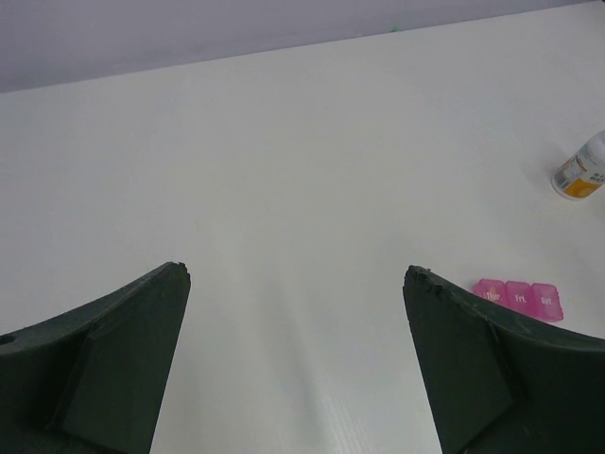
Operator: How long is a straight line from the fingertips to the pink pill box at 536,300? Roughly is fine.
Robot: The fingertips are 35 centimeters from the pink pill box at 536,300.
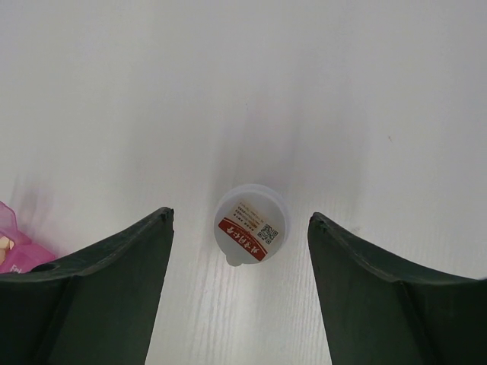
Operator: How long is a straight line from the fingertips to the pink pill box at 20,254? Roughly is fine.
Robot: The fingertips are 22 centimeters from the pink pill box.
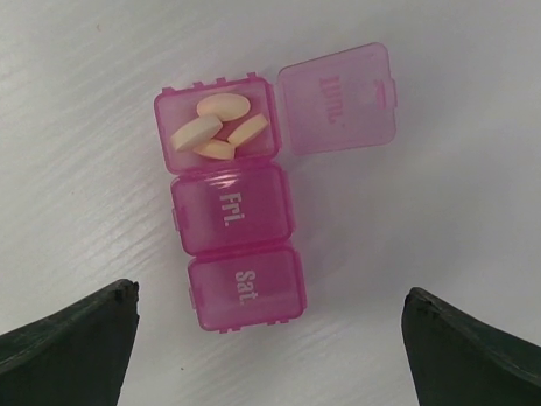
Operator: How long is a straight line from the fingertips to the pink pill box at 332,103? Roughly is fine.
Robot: The fingertips are 6 centimeters from the pink pill box.
